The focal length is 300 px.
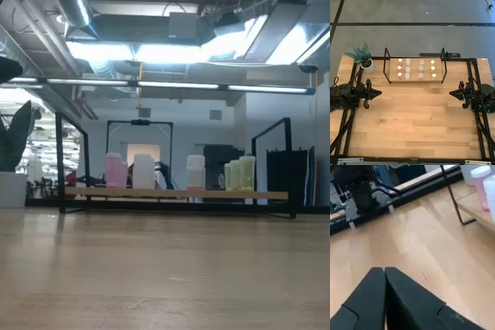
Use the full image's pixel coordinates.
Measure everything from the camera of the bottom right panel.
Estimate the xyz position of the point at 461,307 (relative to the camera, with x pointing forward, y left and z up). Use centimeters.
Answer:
(36.7, -5.5, -7.0)

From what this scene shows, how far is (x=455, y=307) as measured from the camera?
370 millimetres

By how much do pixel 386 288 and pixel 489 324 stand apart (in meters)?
0.265

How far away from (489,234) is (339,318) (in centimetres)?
44.7

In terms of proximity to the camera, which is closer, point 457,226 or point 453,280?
point 453,280

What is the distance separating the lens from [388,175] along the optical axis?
265.4 cm

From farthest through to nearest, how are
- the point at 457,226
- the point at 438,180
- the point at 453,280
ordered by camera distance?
the point at 438,180, the point at 457,226, the point at 453,280

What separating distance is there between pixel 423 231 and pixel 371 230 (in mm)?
156

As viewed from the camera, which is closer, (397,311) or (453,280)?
(397,311)

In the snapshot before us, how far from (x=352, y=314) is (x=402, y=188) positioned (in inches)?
30.83

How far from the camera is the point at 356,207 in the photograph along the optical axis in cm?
77.2

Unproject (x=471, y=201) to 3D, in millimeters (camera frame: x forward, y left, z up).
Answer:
(517, -97, 79)

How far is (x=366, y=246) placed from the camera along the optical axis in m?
0.613

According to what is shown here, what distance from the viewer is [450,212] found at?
0.617 m

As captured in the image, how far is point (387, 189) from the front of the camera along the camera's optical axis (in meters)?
0.805

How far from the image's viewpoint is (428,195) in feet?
2.503

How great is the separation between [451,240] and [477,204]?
7.1 centimetres

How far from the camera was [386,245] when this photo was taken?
23.03 inches

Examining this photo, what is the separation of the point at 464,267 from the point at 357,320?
1.244ft

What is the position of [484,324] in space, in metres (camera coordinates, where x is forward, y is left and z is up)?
(0.333, -0.073, -0.079)

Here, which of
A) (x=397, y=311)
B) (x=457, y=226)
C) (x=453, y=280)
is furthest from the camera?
(x=457, y=226)

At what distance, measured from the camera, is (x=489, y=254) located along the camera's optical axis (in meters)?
0.442
